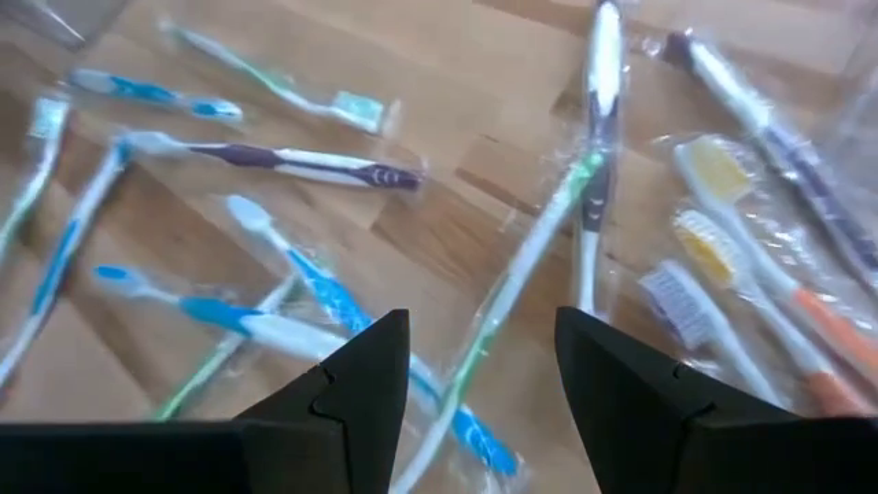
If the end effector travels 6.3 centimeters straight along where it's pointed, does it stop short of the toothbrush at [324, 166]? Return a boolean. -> True
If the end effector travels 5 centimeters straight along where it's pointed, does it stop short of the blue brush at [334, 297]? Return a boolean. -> True
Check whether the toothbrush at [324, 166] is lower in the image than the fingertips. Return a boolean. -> False.
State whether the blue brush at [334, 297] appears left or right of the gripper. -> Left.
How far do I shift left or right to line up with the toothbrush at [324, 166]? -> 74 millimeters to the left.
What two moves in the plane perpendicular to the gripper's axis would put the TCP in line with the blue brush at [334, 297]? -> 63 millimeters to the left, 37 millimeters down.
